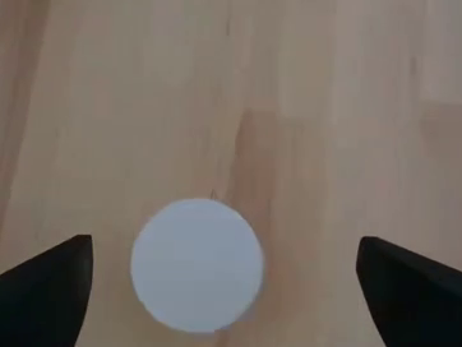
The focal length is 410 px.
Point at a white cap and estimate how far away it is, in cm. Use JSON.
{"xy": [197, 264], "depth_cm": 13.8}
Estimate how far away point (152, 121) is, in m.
0.21
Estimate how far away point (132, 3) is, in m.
0.22
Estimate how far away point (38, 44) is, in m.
0.22
